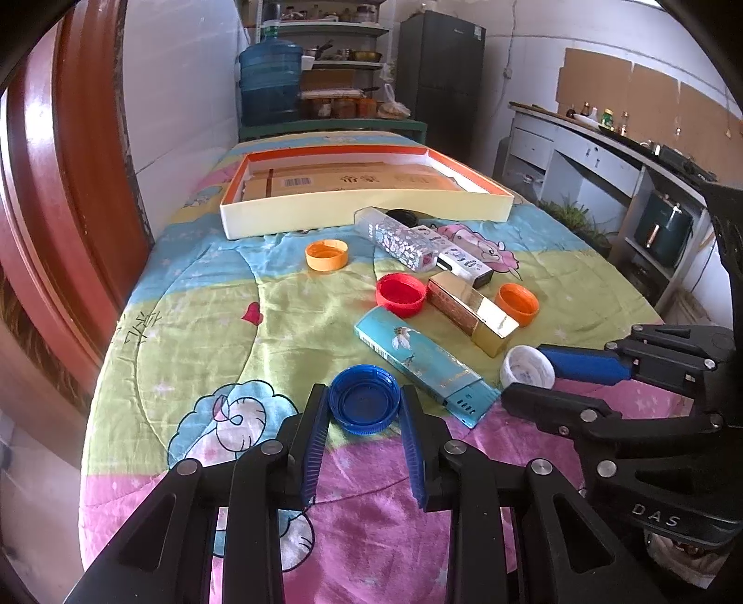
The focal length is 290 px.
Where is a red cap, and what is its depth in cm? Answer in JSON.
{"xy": [400, 292], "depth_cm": 18.2}
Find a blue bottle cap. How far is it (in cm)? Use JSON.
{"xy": [365, 395], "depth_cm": 12.5}
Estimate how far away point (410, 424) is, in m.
0.094
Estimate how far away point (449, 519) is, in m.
0.090
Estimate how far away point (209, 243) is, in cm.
22.2
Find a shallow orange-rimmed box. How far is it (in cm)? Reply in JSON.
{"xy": [476, 198], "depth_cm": 26.3}
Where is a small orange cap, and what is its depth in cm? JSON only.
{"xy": [326, 254], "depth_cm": 20.8}
